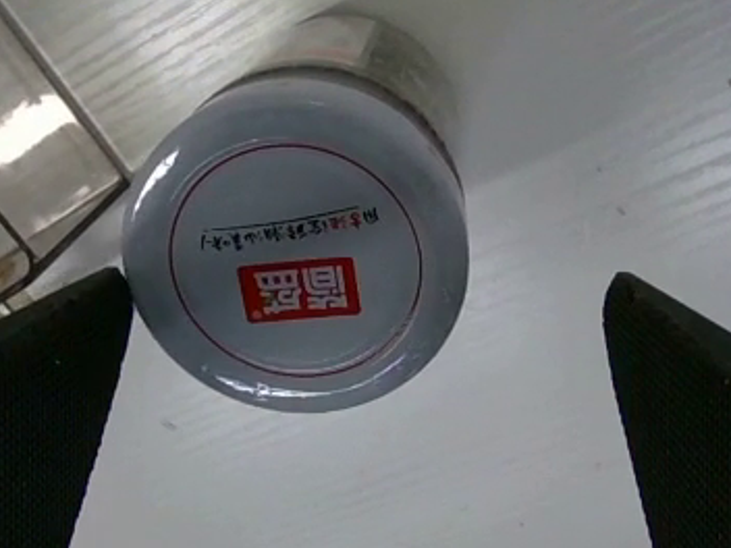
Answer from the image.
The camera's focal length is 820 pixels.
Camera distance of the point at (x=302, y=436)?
27.3 cm.
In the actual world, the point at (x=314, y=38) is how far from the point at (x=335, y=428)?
13.5 cm.
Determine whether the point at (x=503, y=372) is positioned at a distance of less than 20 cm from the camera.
No.
